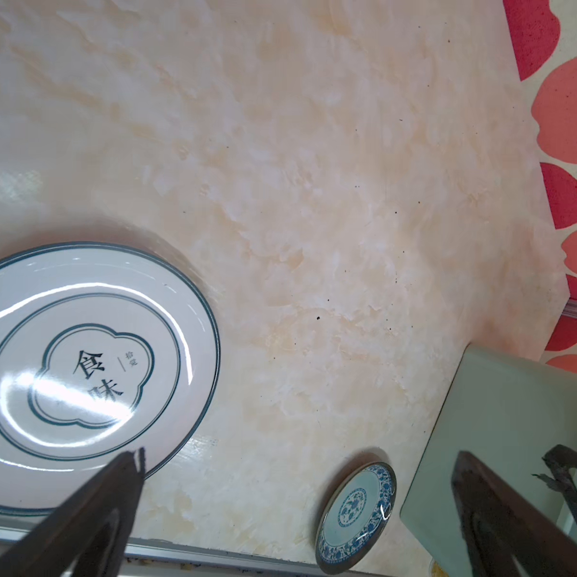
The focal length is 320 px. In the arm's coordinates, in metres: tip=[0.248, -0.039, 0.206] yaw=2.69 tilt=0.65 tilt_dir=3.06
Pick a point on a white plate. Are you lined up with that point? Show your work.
White plate: pixel (60, 363)
Where the gripper would land if lowered straight down: (153, 301)
Error right in the image ≈ -0.063 m
Error up in the image ≈ -0.031 m
Image right, in the arm's axes = (cos(yaw), sin(yaw)) = (cos(2.69), sin(2.69)) = (-0.900, 0.436)
Image up, in the arm's axes = (-sin(yaw), cos(yaw)) = (-0.436, -0.900)
Move = error right × image right + error up × image up = -0.063 × (-0.900, 0.436) + (-0.031) × (-0.436, -0.900) = (0.070, 0.000) m
New position = tip + move = (0.248, -0.039) + (0.070, 0.000) = (0.318, -0.039) m
Distance to move = √(0.070² + 0.000²) = 0.070 m
Lined up (within 0.02 m)? 0.070 ≥ 0.02, so no
